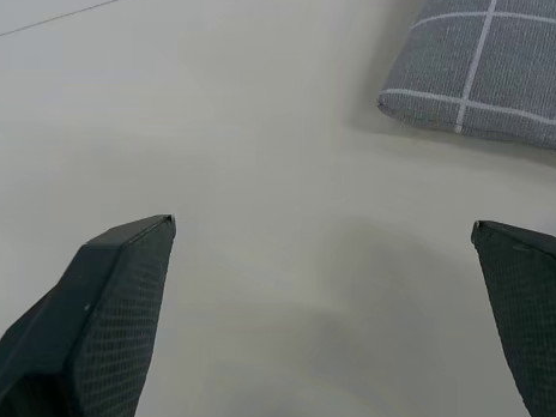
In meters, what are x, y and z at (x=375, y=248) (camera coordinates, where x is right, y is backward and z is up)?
(0.031, -0.151, -0.013)

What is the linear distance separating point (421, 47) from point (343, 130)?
0.152 ft

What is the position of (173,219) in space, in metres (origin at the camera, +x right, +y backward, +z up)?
(-0.023, -0.106, -0.002)

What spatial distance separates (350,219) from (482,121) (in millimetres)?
62

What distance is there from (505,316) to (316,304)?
0.060 m

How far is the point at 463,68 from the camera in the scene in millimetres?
175

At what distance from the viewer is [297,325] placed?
5.24 inches

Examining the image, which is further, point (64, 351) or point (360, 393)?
point (360, 393)

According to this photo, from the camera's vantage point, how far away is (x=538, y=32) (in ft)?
0.580

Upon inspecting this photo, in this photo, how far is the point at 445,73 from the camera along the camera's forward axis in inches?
6.95

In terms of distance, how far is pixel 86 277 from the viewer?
0.225ft

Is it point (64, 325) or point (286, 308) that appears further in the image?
point (286, 308)

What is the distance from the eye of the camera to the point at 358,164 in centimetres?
17.8

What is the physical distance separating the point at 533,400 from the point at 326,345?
0.060 metres

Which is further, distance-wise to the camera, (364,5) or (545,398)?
(364,5)

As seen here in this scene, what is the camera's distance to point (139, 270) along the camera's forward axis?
0.080 m

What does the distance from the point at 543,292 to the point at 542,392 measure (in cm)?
1.6

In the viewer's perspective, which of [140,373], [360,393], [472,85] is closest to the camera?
[140,373]

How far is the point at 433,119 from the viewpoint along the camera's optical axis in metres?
0.175

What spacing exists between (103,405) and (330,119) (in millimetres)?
151

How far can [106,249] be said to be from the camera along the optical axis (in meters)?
0.074

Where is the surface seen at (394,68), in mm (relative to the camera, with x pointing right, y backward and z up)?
(47, -190, 57)

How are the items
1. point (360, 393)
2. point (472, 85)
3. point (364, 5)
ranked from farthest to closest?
point (364, 5) → point (472, 85) → point (360, 393)
